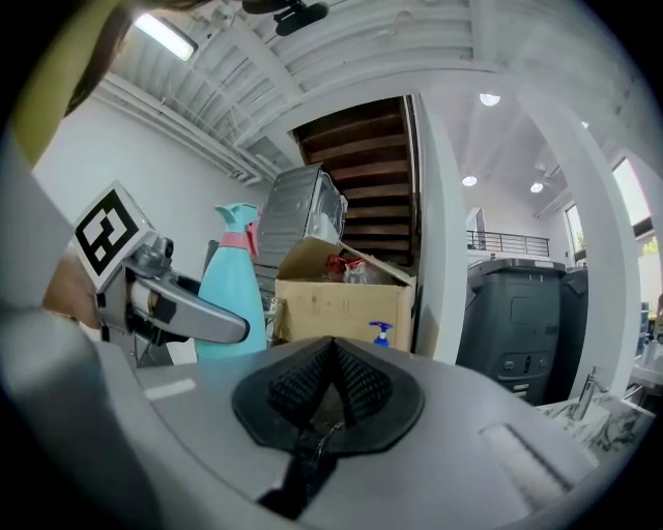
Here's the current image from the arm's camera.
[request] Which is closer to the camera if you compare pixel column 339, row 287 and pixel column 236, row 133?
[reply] pixel column 339, row 287
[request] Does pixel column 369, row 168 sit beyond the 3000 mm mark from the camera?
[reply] nope
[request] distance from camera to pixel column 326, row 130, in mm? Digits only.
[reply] 1414
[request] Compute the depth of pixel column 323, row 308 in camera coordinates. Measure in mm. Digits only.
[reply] 512
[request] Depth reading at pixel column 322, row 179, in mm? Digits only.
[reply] 1107
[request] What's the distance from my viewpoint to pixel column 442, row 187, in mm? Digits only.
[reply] 621
